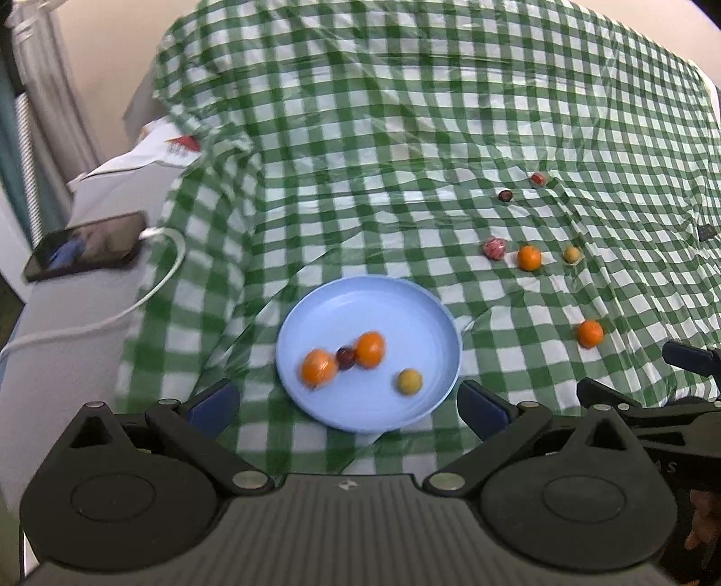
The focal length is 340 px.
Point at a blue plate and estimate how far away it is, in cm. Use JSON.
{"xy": [361, 401], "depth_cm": 33.6}
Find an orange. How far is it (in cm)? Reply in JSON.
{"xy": [371, 345], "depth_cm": 35.0}
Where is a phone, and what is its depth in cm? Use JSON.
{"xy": [108, 243], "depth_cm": 27.4}
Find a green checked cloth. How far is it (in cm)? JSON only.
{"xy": [364, 135], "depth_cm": 58.6}
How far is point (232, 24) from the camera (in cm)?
43.9
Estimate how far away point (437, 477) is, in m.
0.06
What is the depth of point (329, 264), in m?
0.47
